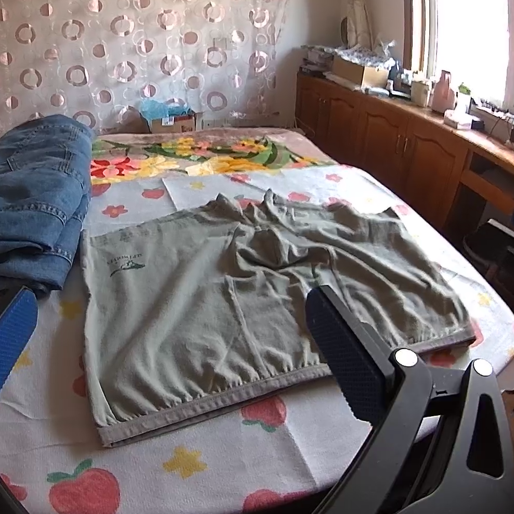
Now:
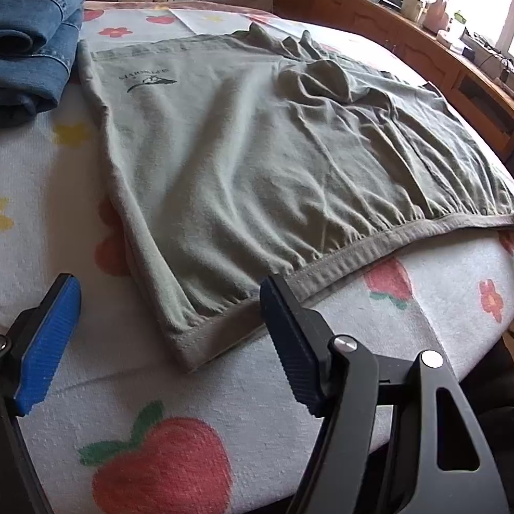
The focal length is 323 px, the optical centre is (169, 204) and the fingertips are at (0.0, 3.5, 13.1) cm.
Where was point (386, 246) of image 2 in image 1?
[262, 389]
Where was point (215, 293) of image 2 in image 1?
[128, 410]
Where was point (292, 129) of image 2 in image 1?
[220, 301]
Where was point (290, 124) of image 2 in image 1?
[220, 297]
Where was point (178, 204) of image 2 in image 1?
[119, 361]
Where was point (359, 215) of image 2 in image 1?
[249, 367]
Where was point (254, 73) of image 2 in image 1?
[204, 251]
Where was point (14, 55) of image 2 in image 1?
[32, 255]
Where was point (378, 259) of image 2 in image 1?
[255, 398]
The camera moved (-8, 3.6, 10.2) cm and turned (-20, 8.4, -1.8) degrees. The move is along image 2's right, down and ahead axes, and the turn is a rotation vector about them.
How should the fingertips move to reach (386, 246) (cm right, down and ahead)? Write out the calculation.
In image 1: (262, 389)
Lens distortion: too large to triangulate
Estimated depth ~ 13.8 cm
Right of the camera ~ 11.1 cm
Down from the camera ~ 2.2 cm
Offset = (right, down, depth) - fingertips = (11.1, 2.2, 13.8) - (0.0, 3.5, 13.1) = (11.1, -1.3, 0.7) cm
Would the fingertips close on that exact spot? no
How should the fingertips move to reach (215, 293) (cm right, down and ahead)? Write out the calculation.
In image 1: (128, 410)
Lens distortion: too large to triangulate
Estimated depth ~ 11.9 cm
Right of the camera ~ 1.8 cm
Down from the camera ~ 3.4 cm
Offset = (right, down, depth) - fingertips = (1.8, 3.4, 11.9) - (0.0, 3.5, 13.1) = (1.8, -0.1, -1.2) cm
Would the fingertips close on that exact spot? yes
